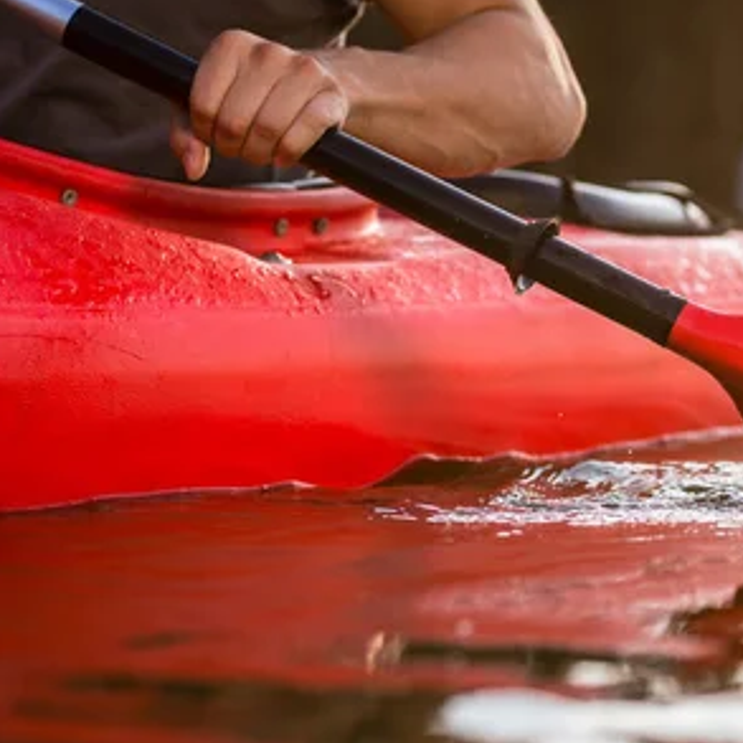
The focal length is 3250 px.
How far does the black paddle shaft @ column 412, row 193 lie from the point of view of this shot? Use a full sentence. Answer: The black paddle shaft @ column 412, row 193 is at a depth of 176.1 cm.
